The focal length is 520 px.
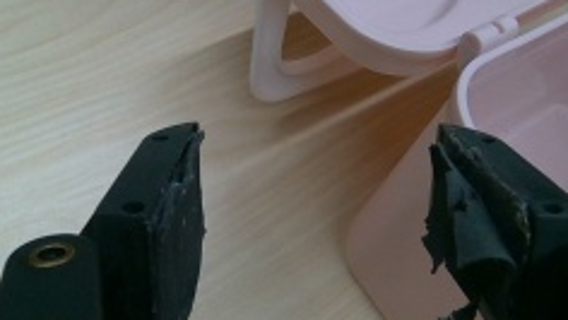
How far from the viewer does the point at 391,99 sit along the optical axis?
1.041 feet

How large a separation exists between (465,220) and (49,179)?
0.212 meters

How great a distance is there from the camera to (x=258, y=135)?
0.284m

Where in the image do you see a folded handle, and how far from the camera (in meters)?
(282, 68), 0.259 meters

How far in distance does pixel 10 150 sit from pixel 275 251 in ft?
0.448

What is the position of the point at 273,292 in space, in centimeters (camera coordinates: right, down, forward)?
(-0.5, 6.1, 24.4)

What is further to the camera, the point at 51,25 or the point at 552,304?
the point at 51,25

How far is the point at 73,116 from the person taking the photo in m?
0.264

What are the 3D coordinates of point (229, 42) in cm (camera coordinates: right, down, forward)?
(-3.3, -7.1, 31.2)

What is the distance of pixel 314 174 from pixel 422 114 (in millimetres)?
85

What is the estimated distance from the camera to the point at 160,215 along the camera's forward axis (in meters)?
0.076

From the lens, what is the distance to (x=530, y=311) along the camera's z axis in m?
0.077

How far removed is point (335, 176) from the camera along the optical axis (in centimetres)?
28.2

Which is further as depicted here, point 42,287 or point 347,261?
point 347,261

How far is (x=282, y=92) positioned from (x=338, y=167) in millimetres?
51

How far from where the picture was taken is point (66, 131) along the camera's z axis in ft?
0.852

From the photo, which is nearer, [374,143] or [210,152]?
[210,152]

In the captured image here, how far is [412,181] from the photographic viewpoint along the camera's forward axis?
0.191 m
